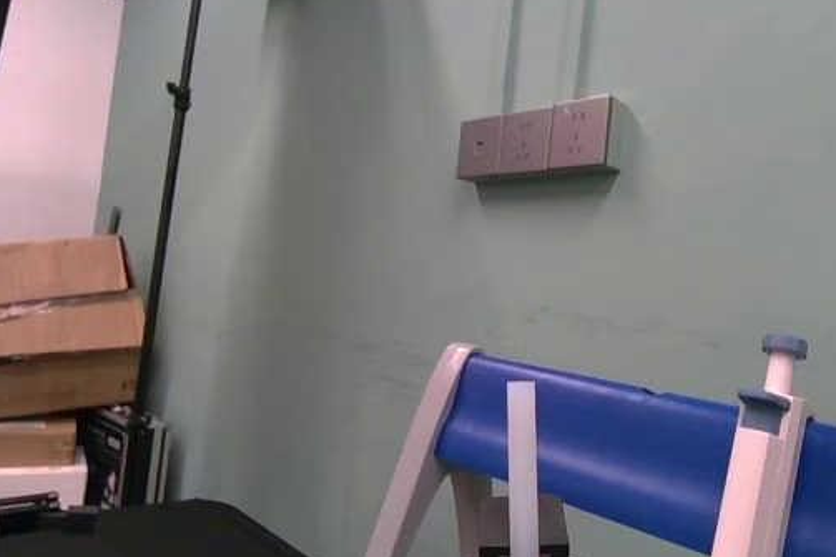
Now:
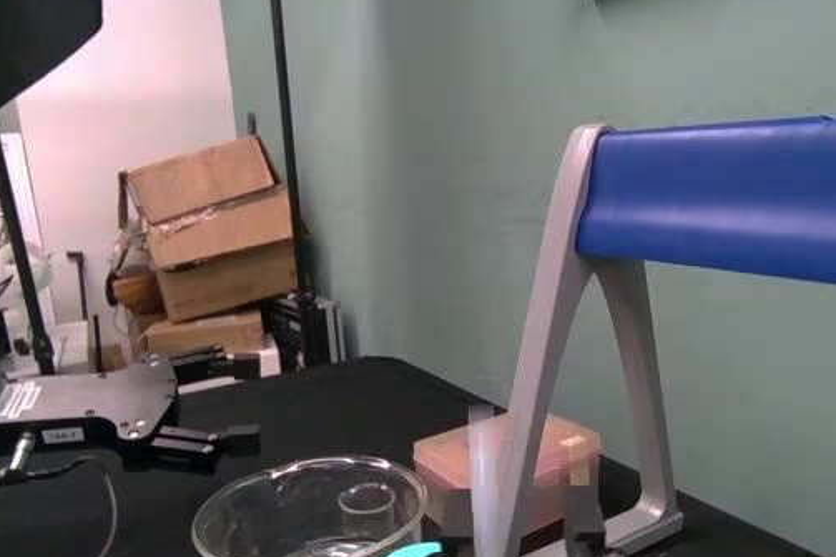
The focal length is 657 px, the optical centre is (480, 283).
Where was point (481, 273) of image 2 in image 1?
[331, 421]
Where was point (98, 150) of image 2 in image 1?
out of view
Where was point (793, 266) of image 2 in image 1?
[612, 509]
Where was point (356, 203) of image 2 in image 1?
[213, 325]
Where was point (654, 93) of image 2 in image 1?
[518, 288]
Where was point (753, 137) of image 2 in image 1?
[592, 393]
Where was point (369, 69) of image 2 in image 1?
[256, 200]
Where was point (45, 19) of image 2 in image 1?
out of view
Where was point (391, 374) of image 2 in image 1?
[222, 525]
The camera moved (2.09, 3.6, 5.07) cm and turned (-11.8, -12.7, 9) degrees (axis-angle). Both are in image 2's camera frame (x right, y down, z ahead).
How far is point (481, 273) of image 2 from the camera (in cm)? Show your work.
In image 1: (331, 421)
Lens distortion: small
Corrected for the turn = (331, 421) rotated by (11.8, 12.7, -9) degrees = (493, 292)
Shift in y = 292 - 273 = 19 px
Pixels from centre = 292 - 283 = 9 px
Depth = (focal length × move down - pixels from centre × move ahead) / shift = (657 × 3.6 - 9 × 5.07) / 19 = (2365.2 - 45.63) / 19 = 2319.57 / 19 = 122.1 cm
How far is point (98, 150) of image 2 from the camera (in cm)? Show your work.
In image 1: out of view, so can't triangulate
Estimated depth ≈ 235.8 cm
